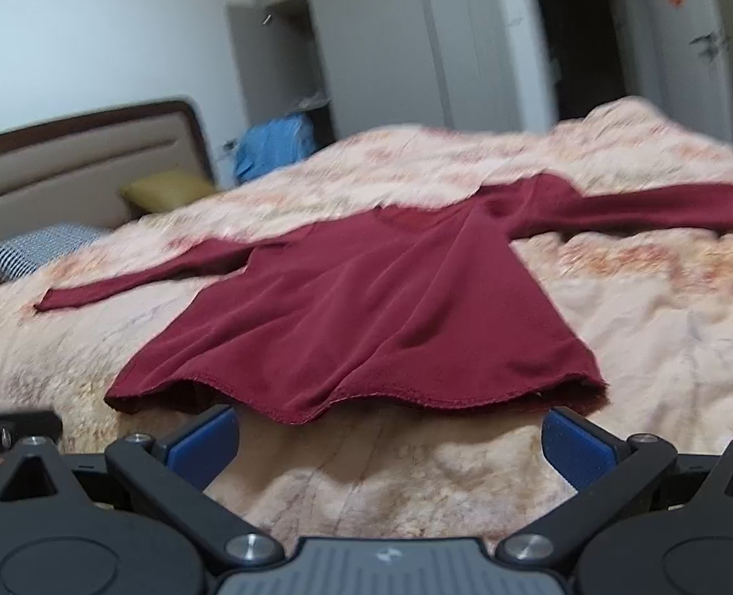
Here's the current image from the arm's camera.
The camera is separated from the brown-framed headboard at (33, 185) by 1498 mm.
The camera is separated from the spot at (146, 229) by 1104 mm.
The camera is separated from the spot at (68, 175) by 1644 mm.
